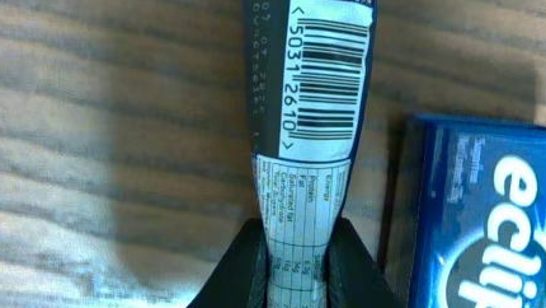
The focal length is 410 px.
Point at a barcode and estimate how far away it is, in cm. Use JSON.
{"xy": [329, 23], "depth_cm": 7.7}
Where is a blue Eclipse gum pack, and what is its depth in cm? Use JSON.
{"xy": [489, 175], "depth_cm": 9.0}
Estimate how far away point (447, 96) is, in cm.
11.1
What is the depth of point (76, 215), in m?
0.10
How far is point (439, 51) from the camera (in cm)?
11.0
